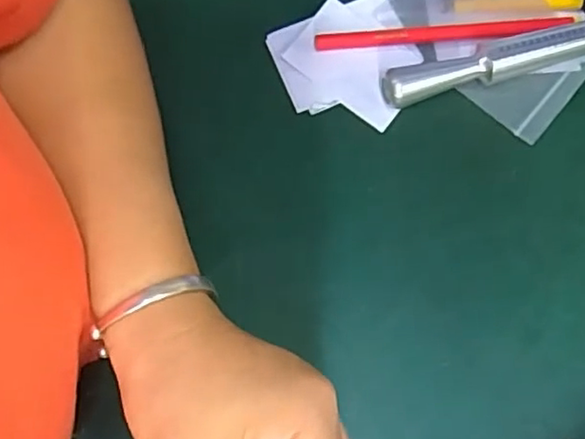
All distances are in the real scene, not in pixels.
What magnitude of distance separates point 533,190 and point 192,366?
22.4 cm

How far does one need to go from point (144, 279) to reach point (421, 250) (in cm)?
16.1

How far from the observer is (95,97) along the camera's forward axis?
0.813ft

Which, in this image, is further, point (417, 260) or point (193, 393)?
point (417, 260)

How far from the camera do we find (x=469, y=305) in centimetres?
30.9

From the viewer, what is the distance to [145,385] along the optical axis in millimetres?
203

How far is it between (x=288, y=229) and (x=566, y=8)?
0.222 m

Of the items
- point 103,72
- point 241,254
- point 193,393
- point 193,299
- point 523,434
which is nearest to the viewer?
point 193,393

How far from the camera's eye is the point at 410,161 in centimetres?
33.7

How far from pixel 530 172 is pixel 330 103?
12.2cm

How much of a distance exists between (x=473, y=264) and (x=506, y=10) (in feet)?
0.532

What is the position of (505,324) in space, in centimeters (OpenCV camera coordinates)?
(11.5, 5.7, 30.6)

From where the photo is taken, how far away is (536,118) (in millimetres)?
345

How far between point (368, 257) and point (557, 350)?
0.373 feet

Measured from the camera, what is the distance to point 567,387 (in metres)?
0.298

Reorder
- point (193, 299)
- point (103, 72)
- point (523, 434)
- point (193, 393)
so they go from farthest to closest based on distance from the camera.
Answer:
point (523, 434), point (103, 72), point (193, 299), point (193, 393)

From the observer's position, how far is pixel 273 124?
35.4cm

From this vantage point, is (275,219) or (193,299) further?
(275,219)

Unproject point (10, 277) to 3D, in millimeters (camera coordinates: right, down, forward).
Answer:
(-85, 18, 183)

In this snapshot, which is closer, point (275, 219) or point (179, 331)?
point (179, 331)

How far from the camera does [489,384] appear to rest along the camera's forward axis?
297 millimetres

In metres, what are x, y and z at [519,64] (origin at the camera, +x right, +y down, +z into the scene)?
(0.133, -0.090, 0.343)

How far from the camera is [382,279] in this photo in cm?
31.7
